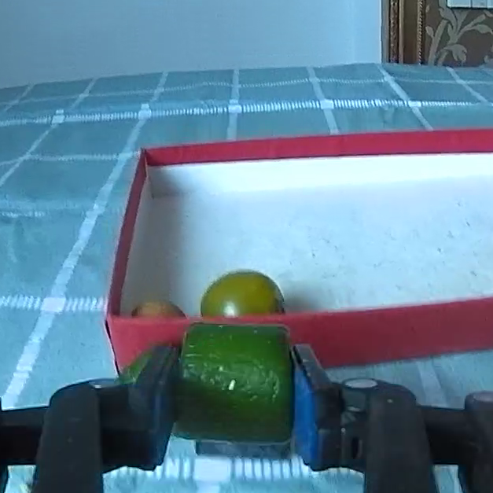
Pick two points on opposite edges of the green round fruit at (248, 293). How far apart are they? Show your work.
Real size ≈ 3.3 cm
Endpoints: (202, 296), (280, 291)
Size in pixels = √((280 − 202)² + (296 − 291)²) = 78 px
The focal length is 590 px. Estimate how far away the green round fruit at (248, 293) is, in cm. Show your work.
Depth = focal length × real size / size in pixels = 590 × 3.3 / 78 = 25.0 cm
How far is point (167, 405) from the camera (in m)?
0.118
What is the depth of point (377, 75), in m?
0.670
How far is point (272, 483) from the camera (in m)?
0.189
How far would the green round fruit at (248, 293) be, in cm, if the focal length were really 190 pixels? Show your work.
Depth = focal length × real size / size in pixels = 190 × 3.3 / 78 = 8.0 cm
